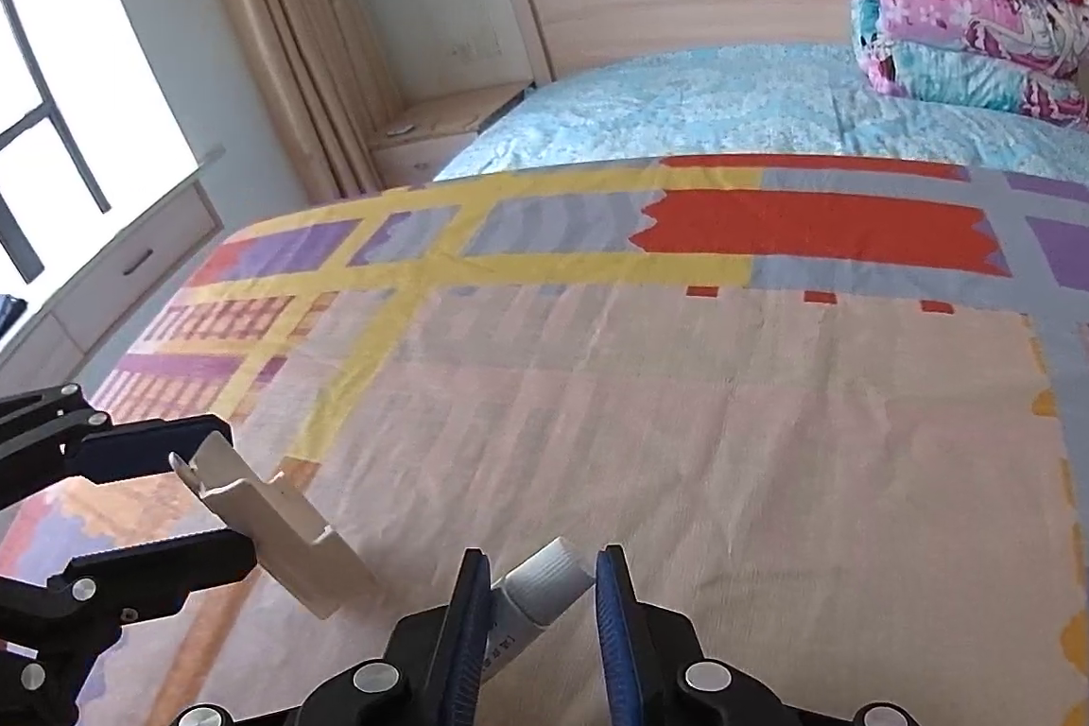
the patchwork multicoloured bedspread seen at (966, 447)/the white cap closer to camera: white cap
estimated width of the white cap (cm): 1.7
